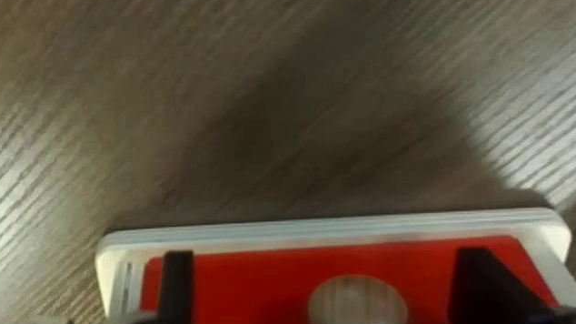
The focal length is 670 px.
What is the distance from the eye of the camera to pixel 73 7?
0.179m

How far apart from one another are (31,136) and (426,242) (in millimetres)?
127

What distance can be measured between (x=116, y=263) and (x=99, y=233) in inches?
0.53

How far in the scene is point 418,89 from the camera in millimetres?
199

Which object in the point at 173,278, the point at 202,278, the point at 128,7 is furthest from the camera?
the point at 202,278

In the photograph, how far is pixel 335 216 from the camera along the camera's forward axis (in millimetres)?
222

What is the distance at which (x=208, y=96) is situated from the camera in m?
0.195

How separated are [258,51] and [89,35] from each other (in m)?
0.047

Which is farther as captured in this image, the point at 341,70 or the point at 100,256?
the point at 100,256

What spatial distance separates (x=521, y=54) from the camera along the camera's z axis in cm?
19.5

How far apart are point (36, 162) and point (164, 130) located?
0.043 m

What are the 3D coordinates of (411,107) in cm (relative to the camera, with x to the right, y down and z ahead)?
(3.6, -1.6, 20.2)

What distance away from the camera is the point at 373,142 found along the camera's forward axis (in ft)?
0.679

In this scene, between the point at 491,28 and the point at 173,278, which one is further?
the point at 491,28

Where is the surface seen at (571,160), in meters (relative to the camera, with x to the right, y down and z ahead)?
(0.086, 0.000, 0.215)

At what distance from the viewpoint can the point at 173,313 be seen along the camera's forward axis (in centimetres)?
12.8

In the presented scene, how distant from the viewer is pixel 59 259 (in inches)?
8.82

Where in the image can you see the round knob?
[359, 315]
